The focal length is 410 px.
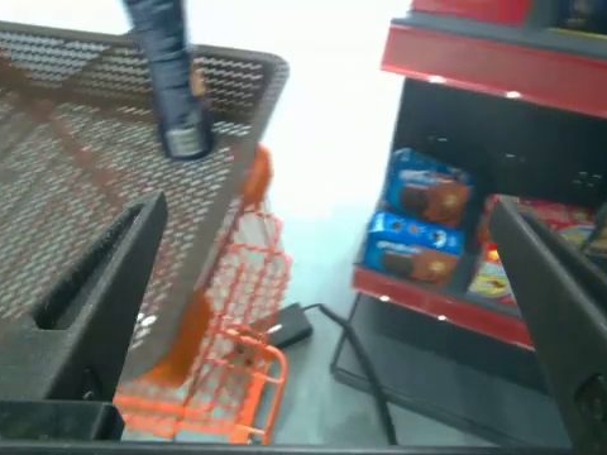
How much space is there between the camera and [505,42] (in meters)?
0.341

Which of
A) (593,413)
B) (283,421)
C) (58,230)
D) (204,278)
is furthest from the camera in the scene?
(283,421)

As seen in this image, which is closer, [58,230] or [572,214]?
[58,230]

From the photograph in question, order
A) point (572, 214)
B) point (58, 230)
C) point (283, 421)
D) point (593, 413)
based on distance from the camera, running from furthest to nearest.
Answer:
point (283, 421), point (572, 214), point (58, 230), point (593, 413)

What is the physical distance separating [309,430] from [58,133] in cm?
76.8

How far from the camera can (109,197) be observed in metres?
0.410

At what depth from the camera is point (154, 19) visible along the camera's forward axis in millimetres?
309

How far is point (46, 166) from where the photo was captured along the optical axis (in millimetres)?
434

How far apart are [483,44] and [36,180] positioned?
1.455 ft

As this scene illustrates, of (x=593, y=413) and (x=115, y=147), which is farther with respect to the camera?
(x=115, y=147)

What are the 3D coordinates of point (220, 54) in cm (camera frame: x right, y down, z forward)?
(-8.6, -18.0, 43.2)

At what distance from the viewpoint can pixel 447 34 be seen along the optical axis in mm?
351

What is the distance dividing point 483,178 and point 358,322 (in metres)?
0.468

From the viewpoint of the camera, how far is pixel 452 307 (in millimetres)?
668

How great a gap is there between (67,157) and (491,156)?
0.618 m

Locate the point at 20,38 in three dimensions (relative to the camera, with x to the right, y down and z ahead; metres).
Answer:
(-0.322, -0.216, 0.465)

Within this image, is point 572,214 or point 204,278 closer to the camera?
point 204,278

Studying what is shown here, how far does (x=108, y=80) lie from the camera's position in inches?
18.63

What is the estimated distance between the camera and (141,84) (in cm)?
46.7

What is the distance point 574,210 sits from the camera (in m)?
0.619

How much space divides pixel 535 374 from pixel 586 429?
102.4 centimetres

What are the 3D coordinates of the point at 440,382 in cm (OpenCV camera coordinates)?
(30.9, 34.8, 93.1)

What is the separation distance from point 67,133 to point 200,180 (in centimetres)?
18.1
